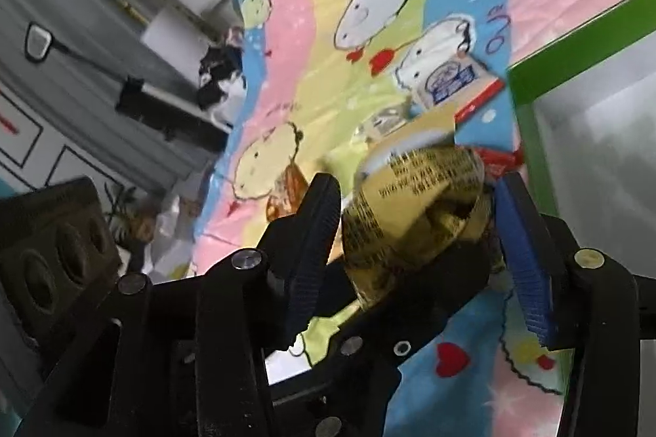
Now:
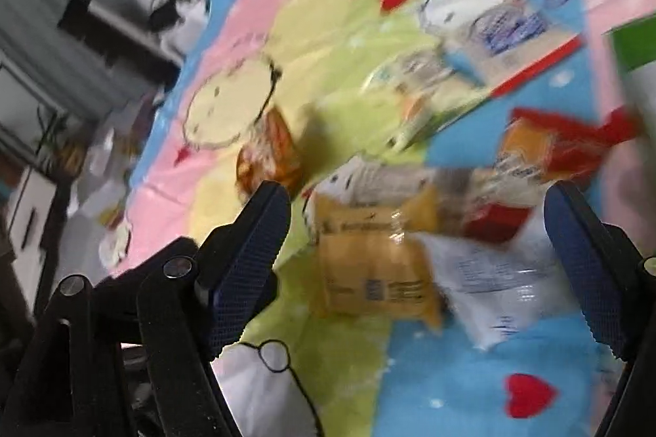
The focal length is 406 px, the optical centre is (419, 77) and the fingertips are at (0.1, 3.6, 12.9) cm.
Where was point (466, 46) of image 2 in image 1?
[422, 99]
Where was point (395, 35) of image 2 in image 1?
[379, 95]
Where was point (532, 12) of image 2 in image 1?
[467, 63]
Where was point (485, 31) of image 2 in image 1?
[433, 84]
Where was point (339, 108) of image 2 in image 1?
[340, 159]
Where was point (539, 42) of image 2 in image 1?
[470, 89]
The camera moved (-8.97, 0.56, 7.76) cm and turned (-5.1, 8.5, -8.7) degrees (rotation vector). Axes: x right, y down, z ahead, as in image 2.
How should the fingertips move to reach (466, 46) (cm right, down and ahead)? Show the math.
Match in image 1: (422, 99)
Lens distortion: small
Without the rotation = (422, 99) rotated by (5.1, -8.5, 8.7) degrees = (361, 59)
Shift in x = 361 - 466 = -105 px
Pixels from centre = 361 - 419 = -58 px
Depth = (focal length * move right - pixels from centre * move ahead) / shift = (406 * (-8.97) - (-58) * 7.76) / (-105) = (-3641.82 - (-450.08)) / (-105) = -3191.74 / (-105) = 30.4 cm
Right of the camera = (x - centre x) * depth / focal length = (466 - 419) * 30.4 / 406 = 3.5 cm
Down from the camera = (y - centre y) * depth / focal length = (46 - 77) * 30.4 / 406 = -2.3 cm
Offset = (right, down, depth) - fingertips = (3.5, -2.3, 30.4) - (0.1, 3.6, 12.9) = (3.4, -5.9, 17.5) cm
Is that point where the fingertips would close? no
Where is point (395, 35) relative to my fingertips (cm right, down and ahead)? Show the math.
Match in image 1: (379, 95)
Lens distortion: small
Without the rotation = (379, 95) rotated by (5.1, -8.5, 8.7) degrees = (317, 48)
Shift in x = 317 - 395 = -78 px
Pixels from centre = 317 - 419 = -102 px
Depth = (focal length * move right - pixels from centre * move ahead) / shift = (406 * (-8.97) - (-102) * 7.76) / (-78) = (-3641.82 - (-791.52)) / (-78) = -2850.3 / (-78) = 36.5 cm
Right of the camera = (x - centre x) * depth / focal length = (395 - 419) * 36.5 / 406 = -2.2 cm
Down from the camera = (y - centre y) * depth / focal length = (35 - 77) * 36.5 / 406 = -3.8 cm
Offset = (right, down, depth) - fingertips = (-2.2, -3.8, 36.5) - (0.1, 3.6, 12.9) = (-2.3, -7.4, 23.6) cm
Is that point where the fingertips would close? no
